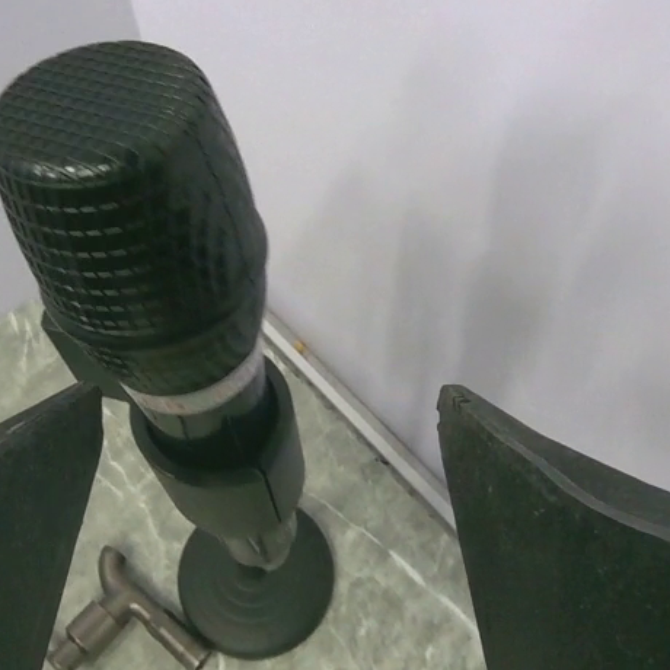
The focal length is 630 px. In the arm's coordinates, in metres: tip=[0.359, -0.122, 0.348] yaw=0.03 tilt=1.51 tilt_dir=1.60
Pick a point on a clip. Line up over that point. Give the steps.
Clip: at (223, 459)
Where the gripper would land: (266, 396)
Error right in the picture ≈ -0.013 m
Error up in the picture ≈ -0.008 m
Picture right, in the arm's axes = (cos(yaw), sin(yaw)) = (cos(0.03), sin(0.03)) = (1.000, 0.030)
Picture up, in the arm's axes = (-sin(yaw), cos(yaw)) = (-0.030, 1.000)
Move = error right · picture right + error up · picture up = -0.013 · (1.000, 0.030) + (-0.008) · (-0.030, 1.000) = (-0.013, -0.008) m
Goal = tip + move = (0.359, -0.122) + (-0.013, -0.008) = (0.346, -0.130) m
Length of the move = √((-0.013)² + (-0.008)²) = 0.015 m
Lined up before the move (within 0.02 m)? 0.015 < 0.02, so yes
